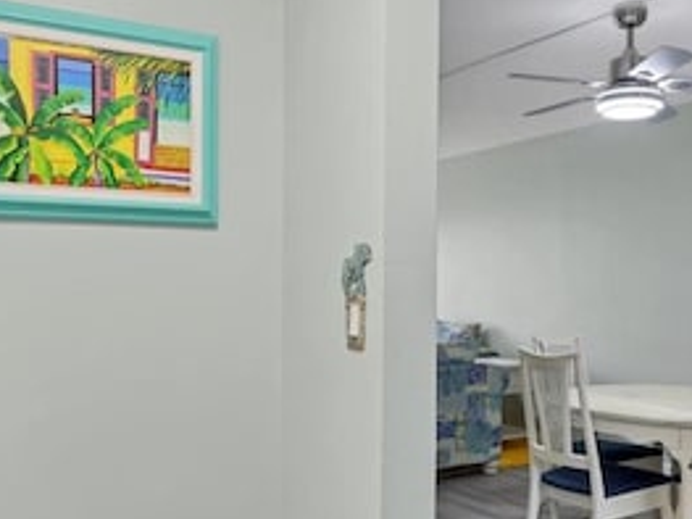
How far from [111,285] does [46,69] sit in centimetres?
50

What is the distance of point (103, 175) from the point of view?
1.93m

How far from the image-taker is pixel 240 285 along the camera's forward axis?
2078 mm

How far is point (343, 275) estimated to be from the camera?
183 centimetres

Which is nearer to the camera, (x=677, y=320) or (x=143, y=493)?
(x=143, y=493)

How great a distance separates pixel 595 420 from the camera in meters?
3.54

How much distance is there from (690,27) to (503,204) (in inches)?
137

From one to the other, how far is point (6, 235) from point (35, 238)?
0.19 ft

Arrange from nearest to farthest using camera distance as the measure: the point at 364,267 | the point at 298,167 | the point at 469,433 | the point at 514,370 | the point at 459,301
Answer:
the point at 364,267 → the point at 298,167 → the point at 469,433 → the point at 514,370 → the point at 459,301

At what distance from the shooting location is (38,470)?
1857 mm

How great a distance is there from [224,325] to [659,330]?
4396mm

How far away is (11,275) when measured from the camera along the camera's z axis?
1.85 m

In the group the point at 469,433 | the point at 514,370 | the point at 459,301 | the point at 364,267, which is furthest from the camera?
the point at 459,301

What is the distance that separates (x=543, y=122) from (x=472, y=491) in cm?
298

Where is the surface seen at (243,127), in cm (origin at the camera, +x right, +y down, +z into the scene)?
(-26, -33, 209)

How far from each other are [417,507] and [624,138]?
4.95m

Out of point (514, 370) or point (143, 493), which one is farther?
point (514, 370)

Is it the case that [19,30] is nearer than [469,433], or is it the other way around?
[19,30]

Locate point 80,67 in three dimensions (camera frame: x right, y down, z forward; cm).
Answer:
(-60, -43, 191)

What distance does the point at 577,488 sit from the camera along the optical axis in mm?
3349

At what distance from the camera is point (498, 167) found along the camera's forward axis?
7.45 meters

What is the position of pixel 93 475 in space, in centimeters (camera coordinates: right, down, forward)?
(-59, 51, 191)

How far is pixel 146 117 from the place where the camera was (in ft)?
6.45
